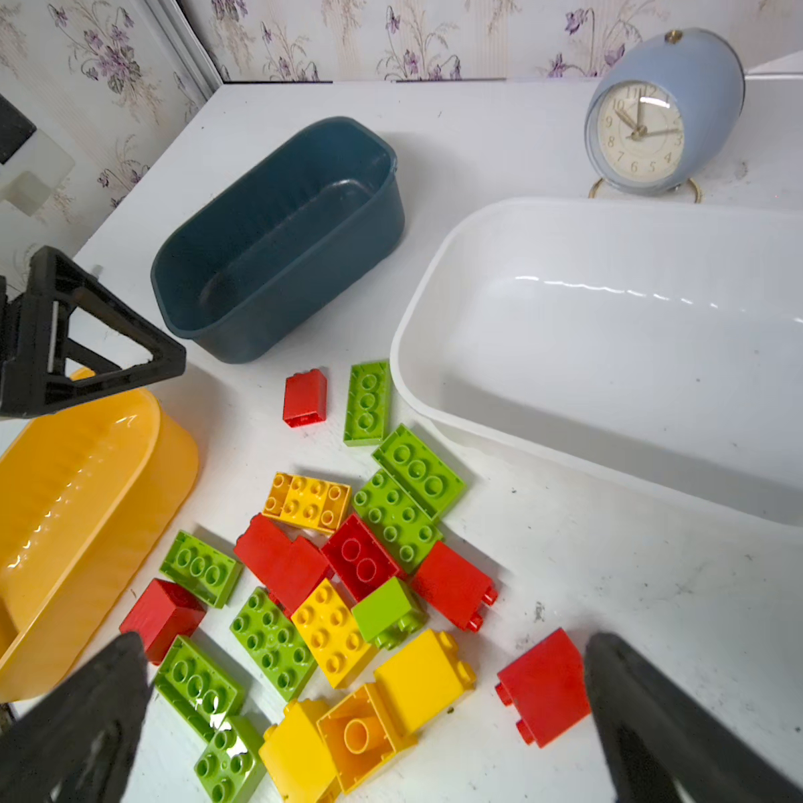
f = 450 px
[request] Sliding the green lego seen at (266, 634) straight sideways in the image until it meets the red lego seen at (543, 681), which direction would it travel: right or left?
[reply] right
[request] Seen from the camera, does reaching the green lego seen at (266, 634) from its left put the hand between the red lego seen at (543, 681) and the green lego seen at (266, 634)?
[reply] no
